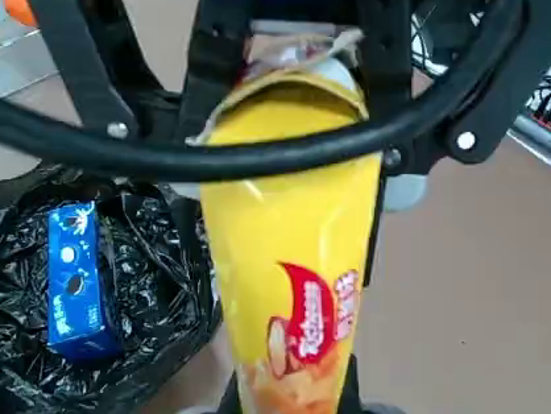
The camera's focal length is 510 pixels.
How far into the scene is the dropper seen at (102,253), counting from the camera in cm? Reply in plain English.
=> This photo doesn't show any dropper.
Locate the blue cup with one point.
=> I don't see a blue cup.
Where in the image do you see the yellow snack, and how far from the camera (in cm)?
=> (294,235), 8.0 centimetres
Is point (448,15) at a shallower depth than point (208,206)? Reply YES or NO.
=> NO.
